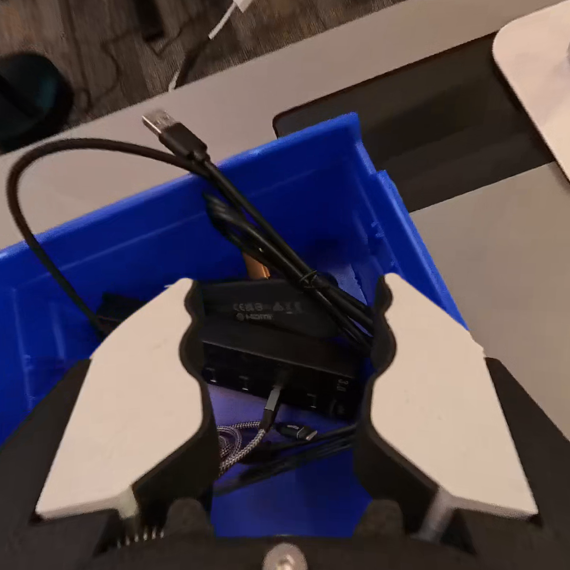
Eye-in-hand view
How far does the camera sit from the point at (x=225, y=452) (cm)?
Looking through the camera, the point at (x=225, y=452) is about 20.4 centimeters away.
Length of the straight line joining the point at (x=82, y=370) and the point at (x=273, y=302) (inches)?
The Euclidean distance from the point at (x=82, y=370) to the point at (x=273, y=302) measures 5.5 inches.
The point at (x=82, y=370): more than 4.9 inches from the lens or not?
no
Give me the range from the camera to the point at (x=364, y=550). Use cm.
In this image, the depth of the point at (x=364, y=550) is roughly 4.8 centimeters.
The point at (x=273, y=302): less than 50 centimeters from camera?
yes
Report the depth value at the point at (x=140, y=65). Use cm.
From the lens, the point at (x=140, y=65) is about 144.4 centimeters away.
